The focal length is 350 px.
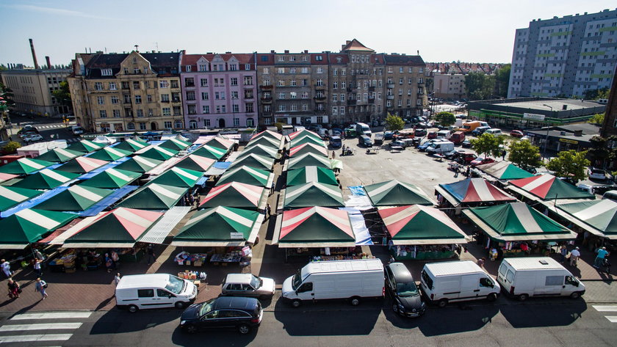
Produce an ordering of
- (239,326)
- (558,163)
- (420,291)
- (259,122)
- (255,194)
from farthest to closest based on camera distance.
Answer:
(259,122) → (558,163) → (255,194) → (420,291) → (239,326)

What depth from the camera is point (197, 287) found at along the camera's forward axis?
18469 millimetres

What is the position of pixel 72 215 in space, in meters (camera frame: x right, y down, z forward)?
(-16.01, 2.84, 23.91)

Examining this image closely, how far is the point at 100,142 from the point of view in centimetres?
4916

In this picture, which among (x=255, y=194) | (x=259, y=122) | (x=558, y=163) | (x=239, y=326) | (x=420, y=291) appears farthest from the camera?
(x=259, y=122)

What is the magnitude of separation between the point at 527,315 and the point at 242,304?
13043mm

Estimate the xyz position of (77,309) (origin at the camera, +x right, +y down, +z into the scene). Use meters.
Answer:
(-11.09, 6.52, 16.92)

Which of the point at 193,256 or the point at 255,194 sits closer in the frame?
the point at 193,256

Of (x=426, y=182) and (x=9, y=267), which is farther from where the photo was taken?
(x=426, y=182)

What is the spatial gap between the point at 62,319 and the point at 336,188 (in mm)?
18467

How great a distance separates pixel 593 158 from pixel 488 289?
3298 cm

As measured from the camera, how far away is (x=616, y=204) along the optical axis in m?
22.9

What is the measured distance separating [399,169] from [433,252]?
20.9 meters

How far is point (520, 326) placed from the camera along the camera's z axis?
15.6 meters

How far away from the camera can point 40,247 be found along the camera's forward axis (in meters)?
21.4

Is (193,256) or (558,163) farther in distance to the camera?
(558,163)

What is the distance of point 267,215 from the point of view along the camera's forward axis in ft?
88.4

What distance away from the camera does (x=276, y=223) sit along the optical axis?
22.4 m

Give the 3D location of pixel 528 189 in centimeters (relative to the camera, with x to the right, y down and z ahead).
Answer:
(1750, 129, 2805)

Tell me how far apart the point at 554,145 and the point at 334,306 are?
4864 centimetres

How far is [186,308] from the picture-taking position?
651 inches

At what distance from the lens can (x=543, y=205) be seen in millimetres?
26484

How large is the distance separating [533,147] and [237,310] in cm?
3254
